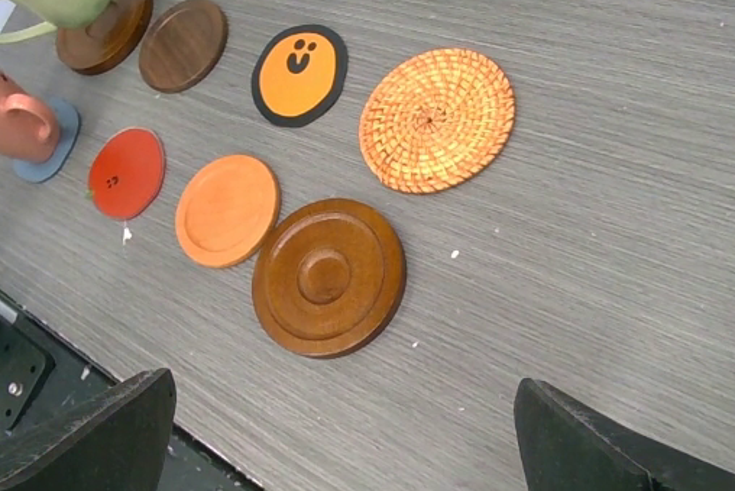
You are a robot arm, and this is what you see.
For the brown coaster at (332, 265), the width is 107 mm.
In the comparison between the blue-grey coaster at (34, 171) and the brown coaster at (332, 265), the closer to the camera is the brown coaster.
